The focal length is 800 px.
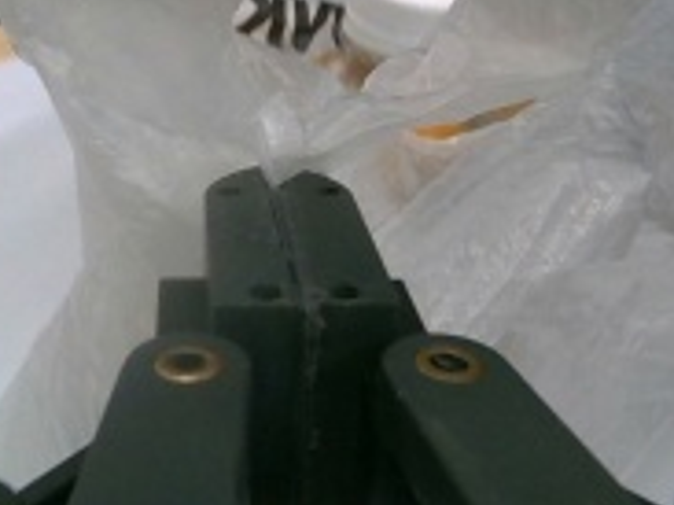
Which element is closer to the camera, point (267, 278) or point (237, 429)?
point (237, 429)

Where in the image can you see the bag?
(554, 112)

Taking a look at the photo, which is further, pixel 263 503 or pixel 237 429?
pixel 263 503

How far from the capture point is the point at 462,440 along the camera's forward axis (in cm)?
6.6

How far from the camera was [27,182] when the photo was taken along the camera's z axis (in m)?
0.367

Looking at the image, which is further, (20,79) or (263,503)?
(20,79)

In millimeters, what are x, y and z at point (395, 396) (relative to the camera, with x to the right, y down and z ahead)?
(5, 12, 72)

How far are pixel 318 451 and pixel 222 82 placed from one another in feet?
0.256

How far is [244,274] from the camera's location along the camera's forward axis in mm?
88

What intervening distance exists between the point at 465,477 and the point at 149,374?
1.08 inches

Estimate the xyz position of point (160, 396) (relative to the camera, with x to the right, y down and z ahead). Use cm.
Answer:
(-1.5, 1.2, 6.8)

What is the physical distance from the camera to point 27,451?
0.858 feet

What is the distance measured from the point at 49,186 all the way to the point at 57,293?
0.238 ft

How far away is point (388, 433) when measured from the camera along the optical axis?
7.5 centimetres

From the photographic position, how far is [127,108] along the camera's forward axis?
139mm

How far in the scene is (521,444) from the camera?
0.067 m

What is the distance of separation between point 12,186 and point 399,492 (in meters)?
0.332

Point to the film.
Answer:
(171, 60)

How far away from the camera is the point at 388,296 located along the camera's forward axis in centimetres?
8.5
